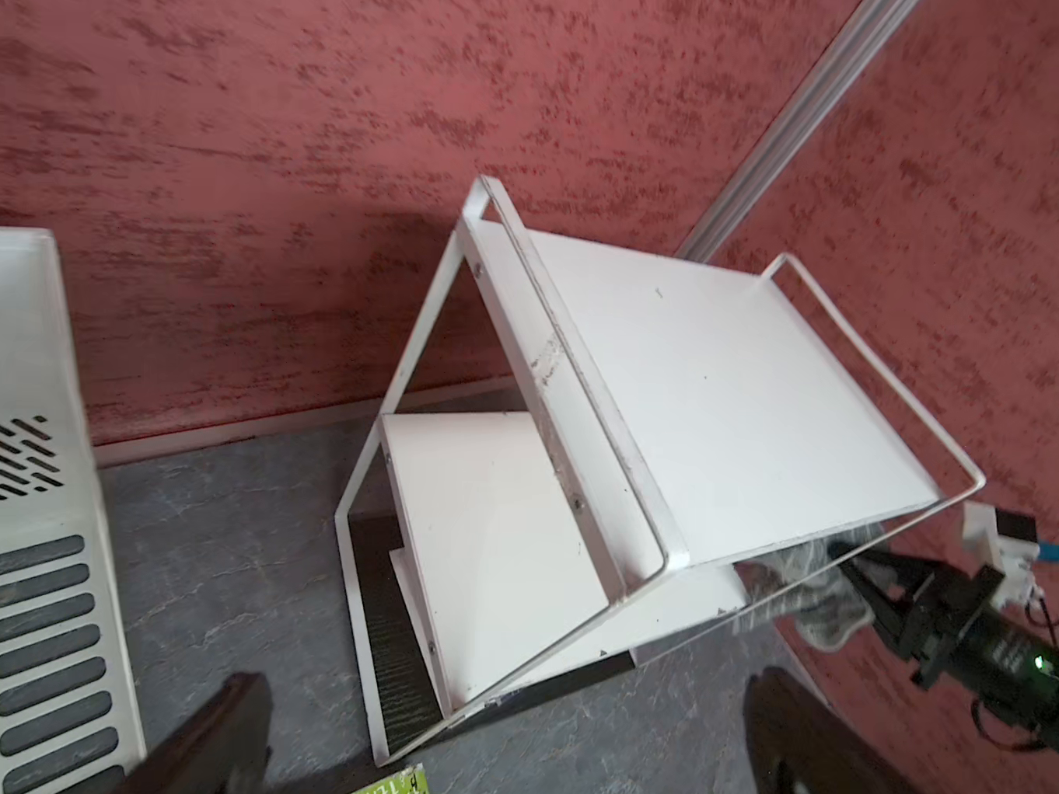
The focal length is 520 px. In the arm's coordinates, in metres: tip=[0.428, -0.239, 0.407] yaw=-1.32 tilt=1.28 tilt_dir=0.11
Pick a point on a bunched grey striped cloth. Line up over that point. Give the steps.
Bunched grey striped cloth: at (811, 590)
Going straight down, the gripper lands: below the image
Offset right in the image: about 0.367 m
Offset up in the image: about 0.170 m
Image right, in the arm's axes = (cos(yaw), sin(yaw)) = (cos(-1.32), sin(-1.32)) = (0.248, -0.969)
Image up, in the arm's axes = (-sin(yaw), cos(yaw)) = (0.969, 0.248)
Move = offset right * image right + offset up * image up = 0.367 * (0.248, -0.969) + 0.170 * (0.969, 0.248) = (0.256, -0.313) m
New position = tip + move = (0.428, -0.239) + (0.256, -0.313) = (0.684, -0.552) m
Distance to move = sqrt(0.256^2 + (-0.313)^2) = 0.404 m
Lined up before the move (within 0.02 m)? 0.404 >= 0.02, so no
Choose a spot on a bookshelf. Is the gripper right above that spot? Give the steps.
Bookshelf: at (721, 404)
Going straight down, the gripper lands: below the image
Offset right in the image: about 0.150 m
Offset up in the image: about 0.169 m
Image right, in the arm's axes = (cos(yaw), sin(yaw)) = (cos(-1.32), sin(-1.32)) = (0.248, -0.969)
Image up, in the arm's axes = (-sin(yaw), cos(yaw)) = (0.969, 0.248)
Move = offset right * image right + offset up * image up = 0.150 * (0.248, -0.969) + 0.169 * (0.969, 0.248) = (0.201, -0.103) m
New position = tip + move = (0.428, -0.239) + (0.201, -0.103) = (0.629, -0.342) m
Distance to move = sqrt(0.201^2 + (-0.103)^2) = 0.226 m
Lined up (within 0.02 m)? 0.226 >= 0.02, so no
